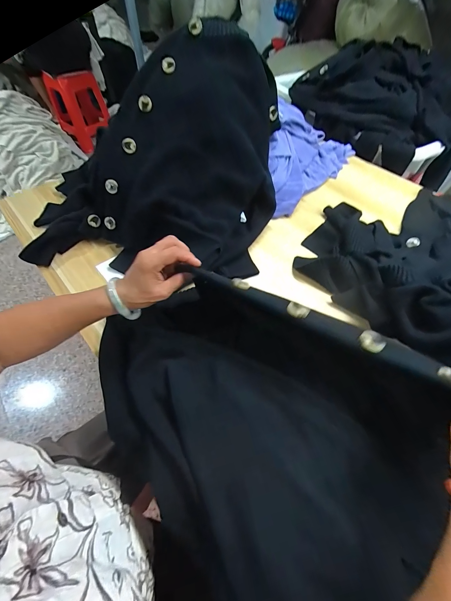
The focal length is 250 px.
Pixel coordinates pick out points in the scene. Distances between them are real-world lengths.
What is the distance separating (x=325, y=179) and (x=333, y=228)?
23.4cm

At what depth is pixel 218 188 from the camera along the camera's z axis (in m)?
0.544

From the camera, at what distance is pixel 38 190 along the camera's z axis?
2.259ft

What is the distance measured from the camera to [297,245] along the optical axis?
2.015 ft

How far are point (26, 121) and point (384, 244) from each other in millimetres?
2150

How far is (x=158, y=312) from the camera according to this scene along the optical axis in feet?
1.426

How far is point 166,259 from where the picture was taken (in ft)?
1.131

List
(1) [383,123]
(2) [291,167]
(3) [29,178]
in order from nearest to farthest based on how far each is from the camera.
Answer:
1. (2) [291,167]
2. (1) [383,123]
3. (3) [29,178]

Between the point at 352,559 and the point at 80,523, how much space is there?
0.297m

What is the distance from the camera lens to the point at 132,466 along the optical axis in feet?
1.268

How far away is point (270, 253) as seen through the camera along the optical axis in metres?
0.596

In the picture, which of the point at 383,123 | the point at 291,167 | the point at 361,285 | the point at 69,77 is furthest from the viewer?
the point at 69,77

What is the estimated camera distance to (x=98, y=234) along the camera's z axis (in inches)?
22.82

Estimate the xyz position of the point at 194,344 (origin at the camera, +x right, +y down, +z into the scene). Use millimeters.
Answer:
(-49, 70, 398)

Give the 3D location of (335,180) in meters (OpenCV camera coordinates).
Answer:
(0.343, -0.375, 0.777)

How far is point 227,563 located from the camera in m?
0.291

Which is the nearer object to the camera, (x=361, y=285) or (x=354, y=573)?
(x=354, y=573)

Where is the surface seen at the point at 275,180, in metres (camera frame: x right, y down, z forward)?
(0.132, -0.313, 0.653)

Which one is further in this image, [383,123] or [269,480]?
[383,123]

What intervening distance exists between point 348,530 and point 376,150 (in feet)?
3.245

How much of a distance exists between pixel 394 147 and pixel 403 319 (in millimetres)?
674

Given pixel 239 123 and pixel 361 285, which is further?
pixel 239 123

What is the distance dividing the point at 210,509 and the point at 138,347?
0.244m
